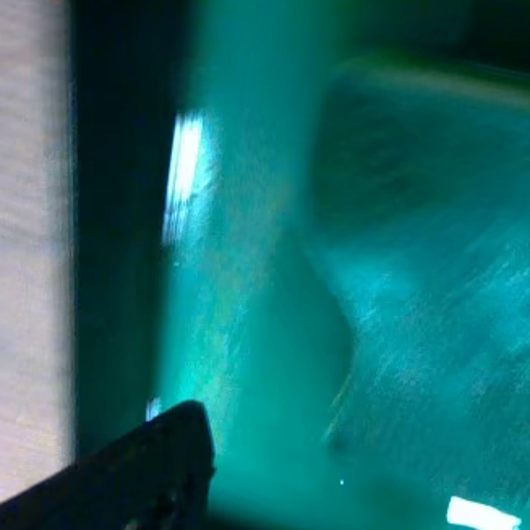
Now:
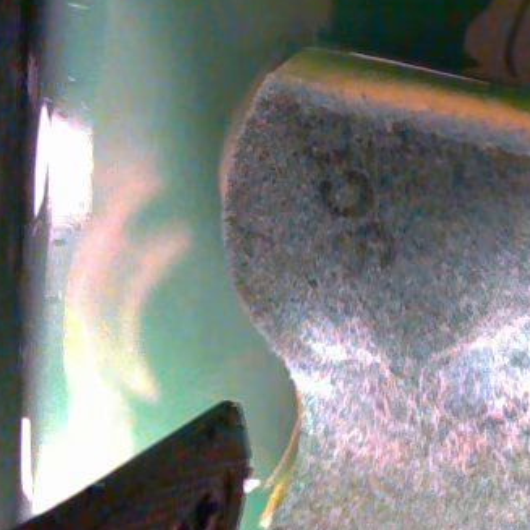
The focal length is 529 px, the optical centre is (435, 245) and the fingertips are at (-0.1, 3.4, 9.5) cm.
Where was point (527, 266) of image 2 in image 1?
out of view
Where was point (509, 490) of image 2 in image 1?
[524, 425]
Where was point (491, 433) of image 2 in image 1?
[506, 371]
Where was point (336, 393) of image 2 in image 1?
[375, 326]
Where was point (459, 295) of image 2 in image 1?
[473, 240]
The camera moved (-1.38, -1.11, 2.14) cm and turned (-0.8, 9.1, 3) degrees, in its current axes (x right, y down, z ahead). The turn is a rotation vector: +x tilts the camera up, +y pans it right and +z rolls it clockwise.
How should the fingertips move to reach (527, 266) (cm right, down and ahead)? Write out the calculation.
Same point in image 1: out of view, so can't triangulate
Estimated depth ~ 8.9 cm
Right of the camera = (x - centre x) * depth / focal length = (527 - 435) * 8.9 / 529 = 1.5 cm
Down from the camera = (y - centre y) * depth / focal length = (266 - 245) * 8.9 / 529 = 0.4 cm
From the fingertips = (right, down, depth) - fingertips = (1.5, 0.4, 8.9) - (-0.1, 3.4, 9.5) = (1.6, -3.0, -0.6) cm
Would the fingertips close on that exact spot? no
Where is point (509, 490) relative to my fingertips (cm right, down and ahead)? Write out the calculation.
Same point in image 1: (524, 425)
Lens distortion: small
Without the rotation = (524, 425) rotated by (0.8, -9.1, -3) degrees = (448, 412)
Shift in y = 412 - 490 = -78 px
Pixels from centre = 412 - 245 = 167 px
Depth = (focal length * move down - pixels from centre * move ahead) / shift = (529 * (-1.11) - 167 * 2.14) / (-78) = (-587.19 - 357.38) / (-78) = -944.57 / (-78) = 12.1 cm
Right of the camera = (x - centre x) * depth / focal length = (509 - 435) * 12.1 / 529 = 1.7 cm
Down from the camera = (y - centre y) * depth / focal length = (490 - 245) * 12.1 / 529 = 5.6 cm
From the fingertips = (right, down, depth) - fingertips = (1.7, 5.6, 12.1) - (-0.1, 3.4, 9.5) = (1.8, 2.2, 2.6) cm
Would the fingertips close on that exact spot? no
